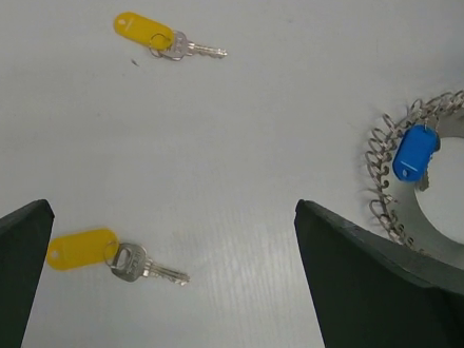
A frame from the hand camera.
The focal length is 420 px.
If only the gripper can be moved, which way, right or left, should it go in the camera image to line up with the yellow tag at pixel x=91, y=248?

left

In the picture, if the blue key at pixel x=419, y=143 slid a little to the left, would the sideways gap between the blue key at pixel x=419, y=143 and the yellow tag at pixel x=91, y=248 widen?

no

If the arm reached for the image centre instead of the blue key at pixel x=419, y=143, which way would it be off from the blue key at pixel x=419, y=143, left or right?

left

